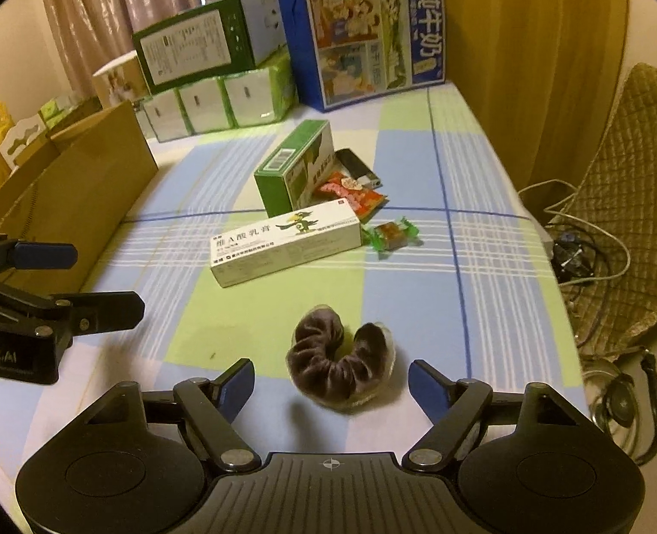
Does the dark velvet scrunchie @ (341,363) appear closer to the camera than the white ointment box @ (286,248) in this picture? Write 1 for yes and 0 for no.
1
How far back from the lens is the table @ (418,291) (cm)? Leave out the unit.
23.6
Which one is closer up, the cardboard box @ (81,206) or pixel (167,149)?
cardboard box @ (81,206)
